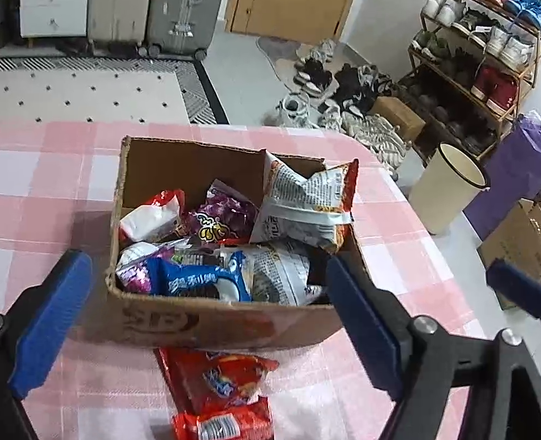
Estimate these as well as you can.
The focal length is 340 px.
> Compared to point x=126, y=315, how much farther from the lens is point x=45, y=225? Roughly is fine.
9 centimeters
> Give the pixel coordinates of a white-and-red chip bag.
x=306, y=202
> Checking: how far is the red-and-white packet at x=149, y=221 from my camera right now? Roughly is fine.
26 centimeters
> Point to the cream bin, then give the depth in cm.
x=452, y=191, 110 centimeters
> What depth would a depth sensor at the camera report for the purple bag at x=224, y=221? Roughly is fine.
31 centimeters
